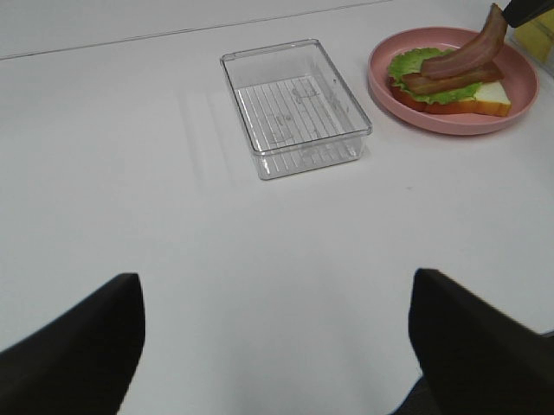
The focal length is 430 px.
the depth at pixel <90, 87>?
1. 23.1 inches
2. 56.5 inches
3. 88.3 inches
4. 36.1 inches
1.
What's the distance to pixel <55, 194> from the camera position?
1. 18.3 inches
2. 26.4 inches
1.
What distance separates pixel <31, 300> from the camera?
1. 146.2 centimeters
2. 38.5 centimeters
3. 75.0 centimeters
2.
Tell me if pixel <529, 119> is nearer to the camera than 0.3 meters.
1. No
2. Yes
1.
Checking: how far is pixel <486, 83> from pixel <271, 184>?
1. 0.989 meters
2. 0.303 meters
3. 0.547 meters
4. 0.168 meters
2.
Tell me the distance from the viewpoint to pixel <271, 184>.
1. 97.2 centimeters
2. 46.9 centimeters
2.
